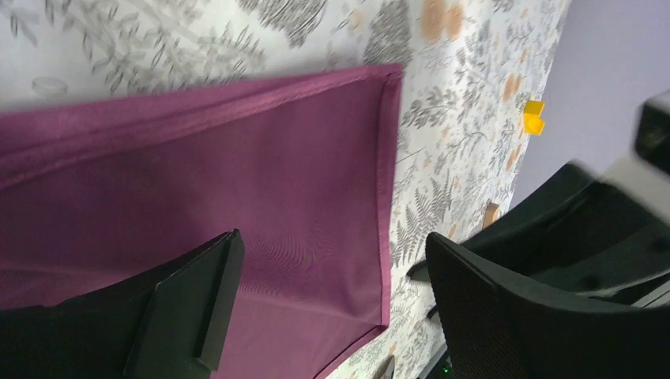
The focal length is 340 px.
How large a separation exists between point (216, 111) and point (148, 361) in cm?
10.0

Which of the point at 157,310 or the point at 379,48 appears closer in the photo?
the point at 157,310

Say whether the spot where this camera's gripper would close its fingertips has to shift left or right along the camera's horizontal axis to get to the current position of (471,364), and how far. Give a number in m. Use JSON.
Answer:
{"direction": "right", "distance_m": 0.041}

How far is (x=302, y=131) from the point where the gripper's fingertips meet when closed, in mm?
64

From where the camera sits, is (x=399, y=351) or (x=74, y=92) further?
(x=399, y=351)

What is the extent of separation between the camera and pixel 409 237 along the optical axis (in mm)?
356

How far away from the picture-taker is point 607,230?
0.583 feet

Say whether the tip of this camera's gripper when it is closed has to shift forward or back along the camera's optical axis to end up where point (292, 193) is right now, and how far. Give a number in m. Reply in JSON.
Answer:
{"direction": "forward", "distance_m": 0.045}

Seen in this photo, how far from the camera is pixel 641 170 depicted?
18.4 cm

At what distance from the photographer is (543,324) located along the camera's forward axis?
0.063 metres

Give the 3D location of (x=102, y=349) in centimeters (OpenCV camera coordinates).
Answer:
(-4.2, 2.8, 6.1)

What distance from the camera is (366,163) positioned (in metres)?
0.230

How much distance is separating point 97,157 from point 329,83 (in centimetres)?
11.4

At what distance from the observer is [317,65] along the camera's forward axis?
18.2 cm

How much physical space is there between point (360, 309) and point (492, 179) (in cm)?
36.7

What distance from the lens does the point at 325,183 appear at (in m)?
0.214

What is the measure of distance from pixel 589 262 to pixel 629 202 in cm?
4.1

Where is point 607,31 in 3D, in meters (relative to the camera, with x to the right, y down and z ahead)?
(0.492, -0.294, 0.612)

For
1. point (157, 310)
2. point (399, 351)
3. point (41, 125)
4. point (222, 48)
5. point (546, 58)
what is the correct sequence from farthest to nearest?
point (546, 58) > point (399, 351) > point (222, 48) > point (41, 125) > point (157, 310)

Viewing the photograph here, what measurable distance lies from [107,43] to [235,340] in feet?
0.532

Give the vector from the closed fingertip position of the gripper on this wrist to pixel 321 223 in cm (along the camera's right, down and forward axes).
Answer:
(-0.8, 0.2, 7.6)

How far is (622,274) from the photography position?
0.527 feet

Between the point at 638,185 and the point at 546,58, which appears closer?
the point at 638,185

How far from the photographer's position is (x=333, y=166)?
0.212m

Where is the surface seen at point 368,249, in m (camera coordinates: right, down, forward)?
(0.026, 0.046, 0.277)

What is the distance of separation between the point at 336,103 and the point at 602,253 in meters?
0.160

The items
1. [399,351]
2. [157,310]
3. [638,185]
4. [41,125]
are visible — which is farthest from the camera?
[399,351]
